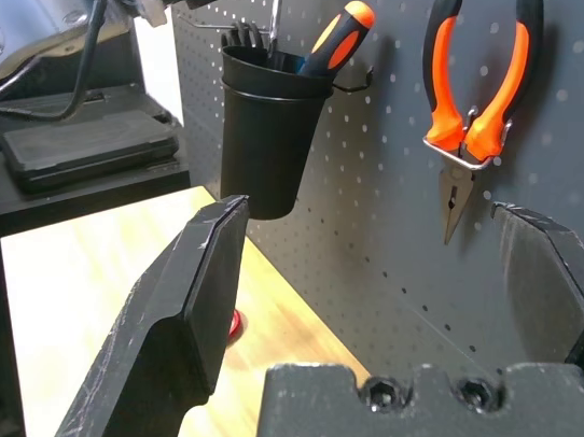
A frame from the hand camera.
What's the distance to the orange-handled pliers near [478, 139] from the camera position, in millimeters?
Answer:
About 239 millimeters from the camera.
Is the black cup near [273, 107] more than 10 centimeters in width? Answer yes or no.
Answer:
No.
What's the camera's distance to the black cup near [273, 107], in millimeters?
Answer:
Its depth is about 289 millimeters.
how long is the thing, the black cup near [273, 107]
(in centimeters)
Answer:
Looks like 13.4 centimeters.
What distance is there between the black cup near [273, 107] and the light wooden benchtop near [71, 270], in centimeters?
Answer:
I'd say 41.9 centimeters.
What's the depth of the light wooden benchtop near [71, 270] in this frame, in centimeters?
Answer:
54.0 centimeters from the camera.
